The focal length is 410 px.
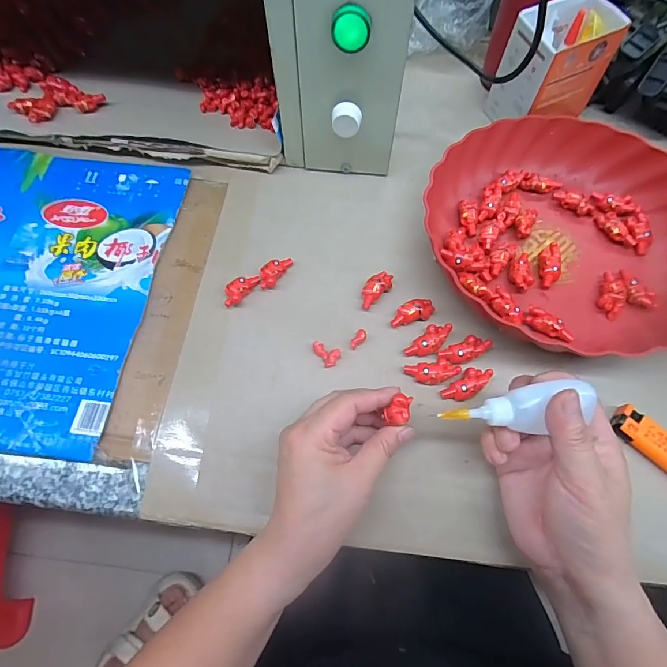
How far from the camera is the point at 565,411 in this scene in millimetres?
222

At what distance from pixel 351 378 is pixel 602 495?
17.7cm

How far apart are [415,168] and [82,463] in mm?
407

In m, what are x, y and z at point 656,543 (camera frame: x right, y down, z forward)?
(0.230, 0.149, 0.288)

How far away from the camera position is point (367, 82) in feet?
1.102

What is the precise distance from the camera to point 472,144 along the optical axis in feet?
1.270

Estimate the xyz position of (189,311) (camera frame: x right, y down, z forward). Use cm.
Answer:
(-12.6, -1.9, 35.5)

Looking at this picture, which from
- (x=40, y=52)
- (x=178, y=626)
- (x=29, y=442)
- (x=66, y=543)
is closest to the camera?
(x=178, y=626)

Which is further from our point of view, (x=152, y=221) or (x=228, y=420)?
(x=152, y=221)

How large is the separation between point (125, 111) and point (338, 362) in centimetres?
35.2

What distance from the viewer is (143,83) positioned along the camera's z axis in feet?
1.465

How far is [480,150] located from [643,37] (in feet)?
0.675

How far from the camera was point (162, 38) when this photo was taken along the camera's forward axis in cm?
46.9

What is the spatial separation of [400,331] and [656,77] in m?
0.381

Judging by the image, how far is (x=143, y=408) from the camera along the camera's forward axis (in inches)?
12.59

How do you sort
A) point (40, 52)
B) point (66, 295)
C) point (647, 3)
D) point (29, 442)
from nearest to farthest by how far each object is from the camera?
point (29, 442)
point (66, 295)
point (647, 3)
point (40, 52)

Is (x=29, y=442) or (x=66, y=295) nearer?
(x=29, y=442)

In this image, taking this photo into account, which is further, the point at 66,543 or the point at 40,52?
the point at 66,543

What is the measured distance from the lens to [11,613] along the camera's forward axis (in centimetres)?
85.0

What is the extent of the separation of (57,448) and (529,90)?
0.519 m

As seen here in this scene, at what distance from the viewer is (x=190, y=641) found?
0.798ft

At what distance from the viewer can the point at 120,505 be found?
0.973 feet

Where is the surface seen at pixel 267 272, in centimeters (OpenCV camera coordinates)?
(-5.8, -5.4, 35.7)
